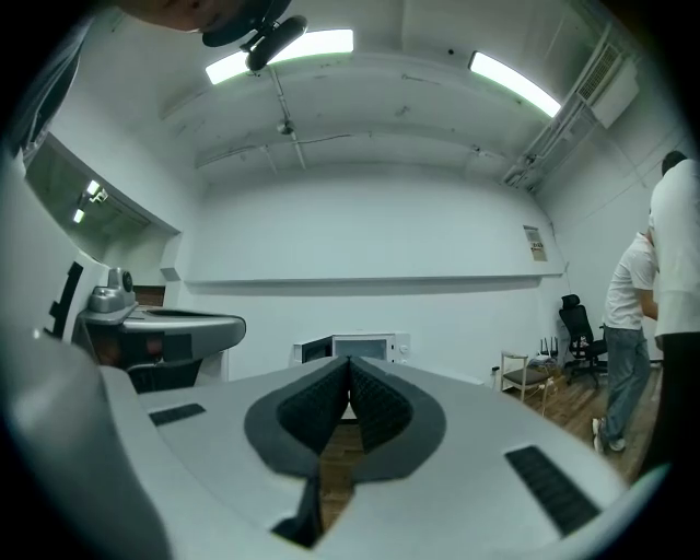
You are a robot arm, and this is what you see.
Operator: Based on this photo, what's the distance between the point at (207, 372) and the point at (361, 290), in m?
Robot: ~2.01 metres
Operator: What's the distance from my viewpoint to the point at (290, 286), in m?
Robot: ~1.66 metres
Operator: What's the z-distance of the point at (207, 372) from the camera, in m?
Robot: ~1.39 metres
